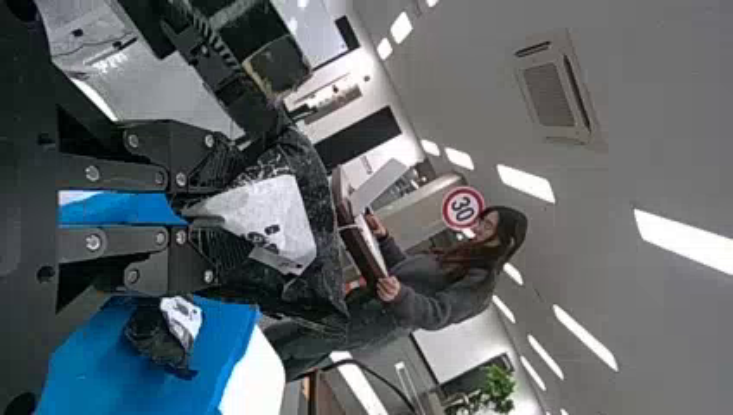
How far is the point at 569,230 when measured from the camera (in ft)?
12.611

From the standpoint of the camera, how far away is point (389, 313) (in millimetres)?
1373

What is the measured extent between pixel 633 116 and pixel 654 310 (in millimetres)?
1834

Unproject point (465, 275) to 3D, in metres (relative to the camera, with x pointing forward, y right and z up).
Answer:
(1.515, 0.380, -0.282)

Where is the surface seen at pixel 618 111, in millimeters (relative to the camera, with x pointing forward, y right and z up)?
(2471, 1635, 628)

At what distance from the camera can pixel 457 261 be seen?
5.104 feet

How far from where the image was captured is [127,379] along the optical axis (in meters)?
0.370

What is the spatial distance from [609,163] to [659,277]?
100.8cm

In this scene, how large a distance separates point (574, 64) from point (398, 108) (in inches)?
182.41

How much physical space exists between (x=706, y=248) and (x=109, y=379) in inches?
117.80

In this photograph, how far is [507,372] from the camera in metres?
7.748

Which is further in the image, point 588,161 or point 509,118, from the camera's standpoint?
point 509,118

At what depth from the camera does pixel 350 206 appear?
1340mm

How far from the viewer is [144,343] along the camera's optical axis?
1.215 ft

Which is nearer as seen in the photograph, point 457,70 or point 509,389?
point 457,70

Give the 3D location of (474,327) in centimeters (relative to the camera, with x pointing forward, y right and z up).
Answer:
(781.5, 214.6, -254.1)

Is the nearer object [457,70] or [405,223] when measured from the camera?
[457,70]

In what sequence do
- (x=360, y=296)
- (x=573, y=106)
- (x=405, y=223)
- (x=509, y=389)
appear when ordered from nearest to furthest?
(x=360, y=296)
(x=573, y=106)
(x=405, y=223)
(x=509, y=389)

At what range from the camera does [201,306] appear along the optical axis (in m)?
0.527

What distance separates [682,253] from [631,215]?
1.515 feet

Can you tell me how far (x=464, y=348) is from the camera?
307.85 inches

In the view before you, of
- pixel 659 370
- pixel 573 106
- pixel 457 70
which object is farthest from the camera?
pixel 457 70

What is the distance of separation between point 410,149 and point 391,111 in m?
0.820
